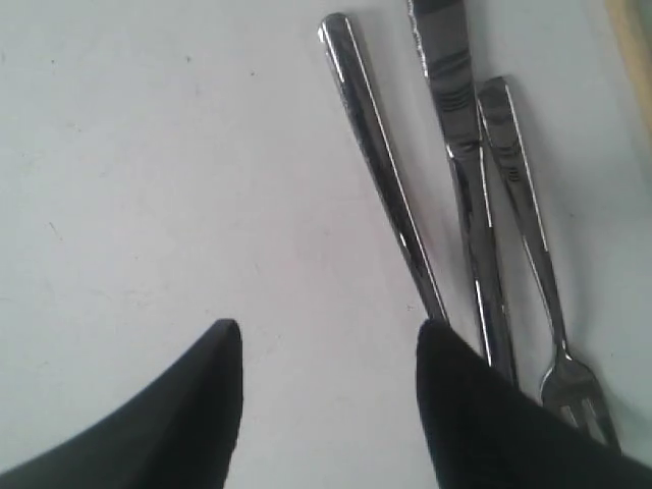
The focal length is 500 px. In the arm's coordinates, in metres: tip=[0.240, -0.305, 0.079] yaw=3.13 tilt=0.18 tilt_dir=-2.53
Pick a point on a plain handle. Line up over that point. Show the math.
Plain handle: at (381, 163)
Spot straight below the gripper: (307, 278)
Offset right in the image ≈ 0.024 m
Offset up in the image ≈ 0.039 m
Image right, in the arm's axes = (cos(yaw), sin(yaw)) = (cos(3.13), sin(3.13)) = (-1.000, 0.012)
Image up, in the arm's axes = (-sin(yaw), cos(yaw)) = (-0.012, -1.000)
Move = offset right * image right + offset up * image up = 0.024 * (-1.000, 0.012) + 0.039 * (-0.012, -1.000) = (-0.024, -0.039) m
Target = tip + move = (0.240, -0.305) + (-0.024, -0.039) = (0.216, -0.344) m
Distance to move = sqrt((-0.024)^2 + (-0.039)^2) = 0.046 m
Lined up before moving (within 0.02 m)? 0.046 >= 0.02, so no
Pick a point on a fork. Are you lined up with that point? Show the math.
Fork: at (531, 233)
Spot straight below the gripper: (307, 278)
Offset right in the image ≈ 0.076 m
Offset up in the image ≈ 0.014 m
Image right, in the arm's axes = (cos(yaw), sin(yaw)) = (cos(3.13), sin(3.13)) = (-1.000, 0.012)
Image up, in the arm's axes = (-sin(yaw), cos(yaw)) = (-0.012, -1.000)
Move = offset right * image right + offset up * image up = 0.076 * (-1.000, 0.012) + 0.014 * (-0.012, -1.000) = (-0.076, -0.013) m
Target = tip + move = (0.240, -0.305) + (-0.076, -0.013) = (0.164, -0.318) m
Distance to move = sqrt((-0.076)^2 + (-0.013)^2) = 0.077 m
Lined up (within 0.02 m)? 0.077 >= 0.02, so no
